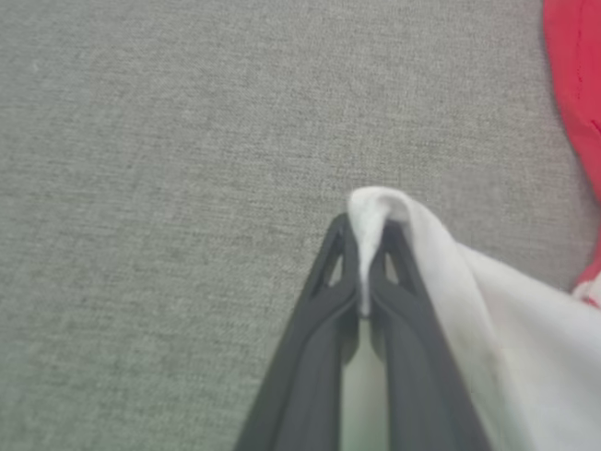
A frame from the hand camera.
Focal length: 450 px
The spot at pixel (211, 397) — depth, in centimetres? 11.5 cm
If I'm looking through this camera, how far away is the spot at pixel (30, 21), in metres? 0.208 m
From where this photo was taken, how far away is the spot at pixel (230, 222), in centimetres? 13.9 cm
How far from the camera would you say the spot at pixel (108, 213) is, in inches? 5.7 in
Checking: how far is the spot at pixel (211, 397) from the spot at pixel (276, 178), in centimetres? 6.6 cm
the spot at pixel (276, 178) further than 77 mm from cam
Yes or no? yes
